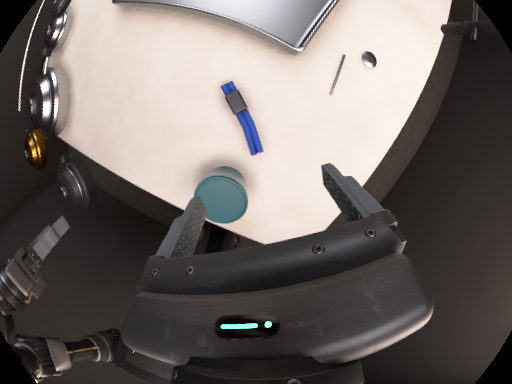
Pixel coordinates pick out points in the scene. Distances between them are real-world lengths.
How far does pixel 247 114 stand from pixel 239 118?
2.0 cm

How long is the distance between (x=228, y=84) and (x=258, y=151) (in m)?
0.171

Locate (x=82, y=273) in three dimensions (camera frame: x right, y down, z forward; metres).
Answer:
(-1.224, 0.575, 0.699)

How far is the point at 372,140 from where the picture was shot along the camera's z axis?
39.7 cm

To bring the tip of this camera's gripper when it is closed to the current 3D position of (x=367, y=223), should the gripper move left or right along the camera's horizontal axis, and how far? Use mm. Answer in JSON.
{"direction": "right", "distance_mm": 39}

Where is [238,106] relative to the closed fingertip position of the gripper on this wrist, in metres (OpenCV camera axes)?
(-0.042, -0.181, 0.190)

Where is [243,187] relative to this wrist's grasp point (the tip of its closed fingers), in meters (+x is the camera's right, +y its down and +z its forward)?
(-0.033, -0.009, 0.251)

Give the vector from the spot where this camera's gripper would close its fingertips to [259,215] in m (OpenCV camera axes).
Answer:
(0.006, 0.072, 0.367)

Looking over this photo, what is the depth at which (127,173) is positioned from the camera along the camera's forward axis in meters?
0.449

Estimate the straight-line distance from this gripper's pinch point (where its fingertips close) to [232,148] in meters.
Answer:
0.294

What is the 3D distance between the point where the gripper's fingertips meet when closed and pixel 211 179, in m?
0.238

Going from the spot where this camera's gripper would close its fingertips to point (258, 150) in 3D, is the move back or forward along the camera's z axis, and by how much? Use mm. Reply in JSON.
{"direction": "forward", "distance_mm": 249}

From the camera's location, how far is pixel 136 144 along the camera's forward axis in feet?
1.329

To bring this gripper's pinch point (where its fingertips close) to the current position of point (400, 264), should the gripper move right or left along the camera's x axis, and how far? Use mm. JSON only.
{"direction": "right", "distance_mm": 40}

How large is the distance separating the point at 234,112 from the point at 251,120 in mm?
45

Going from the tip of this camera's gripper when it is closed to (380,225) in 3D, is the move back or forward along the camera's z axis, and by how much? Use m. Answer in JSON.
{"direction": "back", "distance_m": 0.099}

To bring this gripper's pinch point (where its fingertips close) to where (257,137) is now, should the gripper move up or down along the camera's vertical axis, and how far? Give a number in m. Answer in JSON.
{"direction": "up", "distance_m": 0.124}

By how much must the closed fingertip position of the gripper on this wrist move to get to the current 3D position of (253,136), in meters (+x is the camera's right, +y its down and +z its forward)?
(-0.010, -0.126, 0.236)

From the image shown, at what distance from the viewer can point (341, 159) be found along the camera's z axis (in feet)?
1.408

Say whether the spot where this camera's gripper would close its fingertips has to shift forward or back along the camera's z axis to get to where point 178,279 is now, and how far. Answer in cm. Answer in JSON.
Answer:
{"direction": "back", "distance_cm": 9.3}
